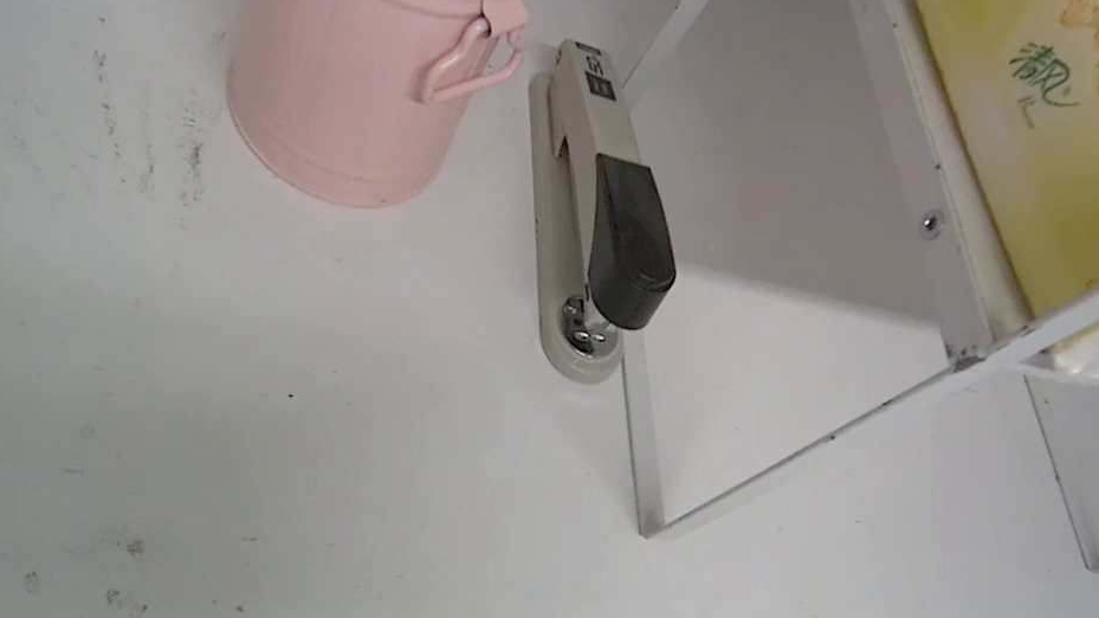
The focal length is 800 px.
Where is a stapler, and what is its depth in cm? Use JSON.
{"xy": [605, 240], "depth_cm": 30.5}
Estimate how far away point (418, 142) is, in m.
0.302
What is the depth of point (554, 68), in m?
0.409
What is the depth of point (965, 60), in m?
0.213
